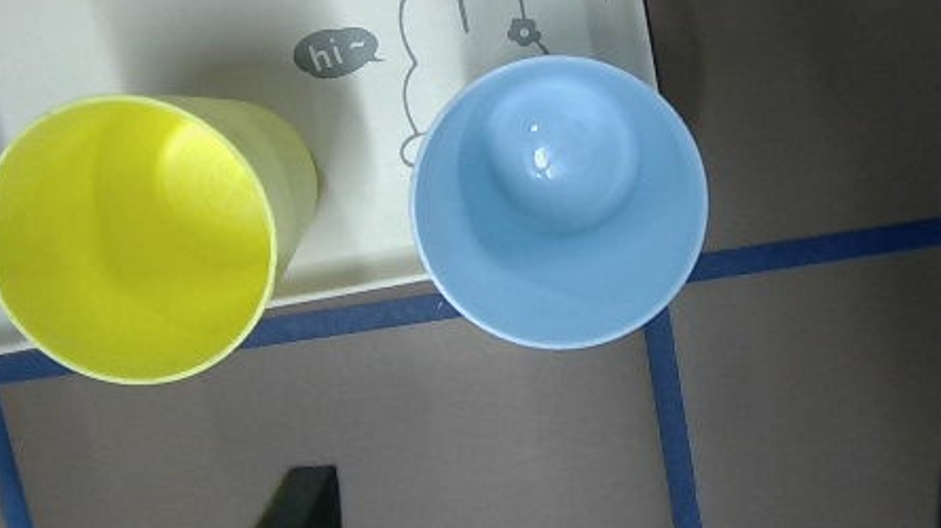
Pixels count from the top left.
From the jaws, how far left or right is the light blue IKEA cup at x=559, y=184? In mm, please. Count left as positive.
18
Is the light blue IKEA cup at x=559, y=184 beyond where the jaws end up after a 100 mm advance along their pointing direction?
Yes
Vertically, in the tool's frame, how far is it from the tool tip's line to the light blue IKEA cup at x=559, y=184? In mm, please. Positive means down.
-21
